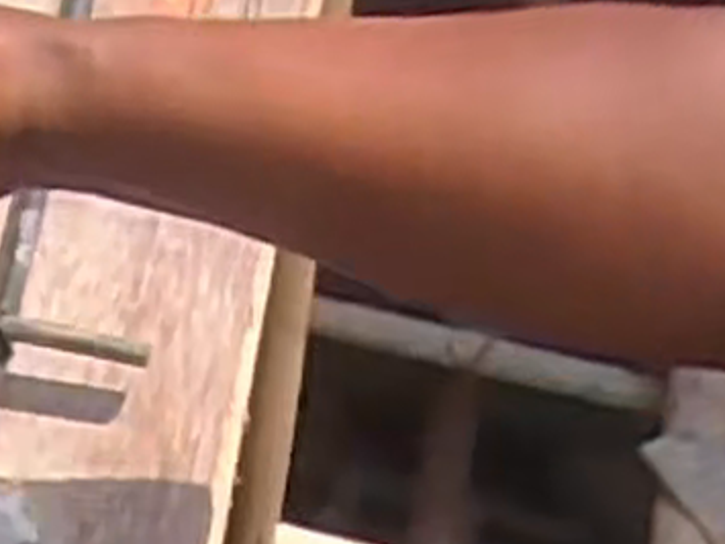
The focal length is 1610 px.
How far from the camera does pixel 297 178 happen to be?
439 mm

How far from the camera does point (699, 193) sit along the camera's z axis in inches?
15.65

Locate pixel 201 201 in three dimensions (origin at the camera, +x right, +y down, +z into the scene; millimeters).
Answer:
(-46, -20, 456)

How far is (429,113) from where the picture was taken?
41.0 cm

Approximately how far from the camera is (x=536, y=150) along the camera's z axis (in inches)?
15.76

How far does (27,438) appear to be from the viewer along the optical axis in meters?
0.609

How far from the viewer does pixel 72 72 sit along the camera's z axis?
0.445m

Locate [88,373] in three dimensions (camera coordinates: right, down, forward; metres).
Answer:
(-0.104, 0.039, 0.606)

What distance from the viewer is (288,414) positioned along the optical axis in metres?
1.630

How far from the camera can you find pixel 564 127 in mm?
398

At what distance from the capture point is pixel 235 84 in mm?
429

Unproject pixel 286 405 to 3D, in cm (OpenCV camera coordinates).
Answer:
(-7.7, 13.4, 162.9)
